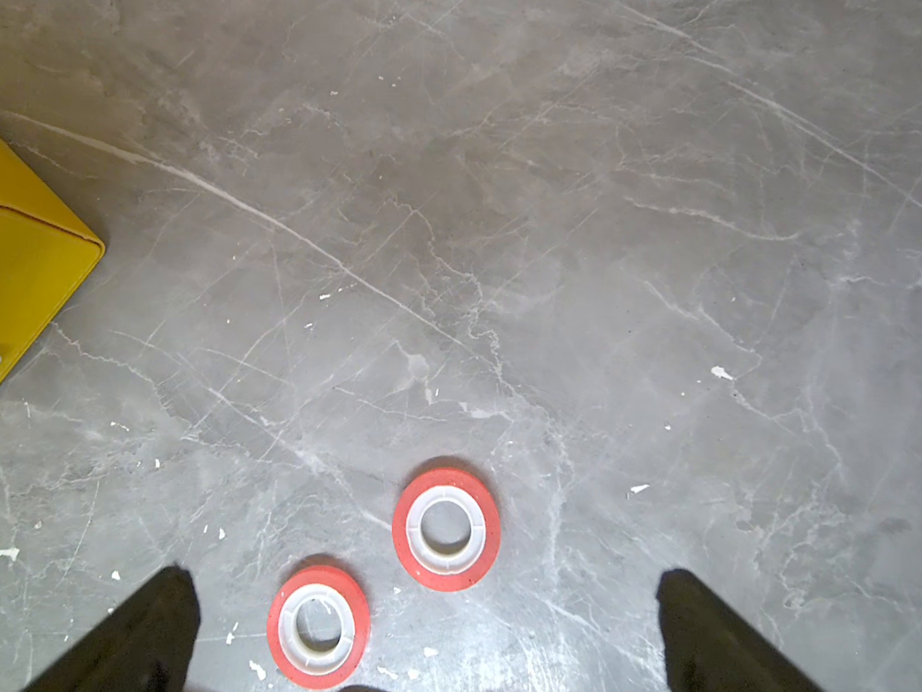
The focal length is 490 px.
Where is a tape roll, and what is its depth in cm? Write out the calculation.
Pixel: (446, 571)
Edges: (392, 530), (500, 530)
Size in pixels = 500 − 392 = 108 px
Actual size ≈ 5.4 cm
Depth = focal length × actual size / size in pixels = 490 × 5.4 / 108 = 24.5 cm
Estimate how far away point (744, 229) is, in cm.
25.2
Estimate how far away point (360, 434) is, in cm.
26.3
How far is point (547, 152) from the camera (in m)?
0.270
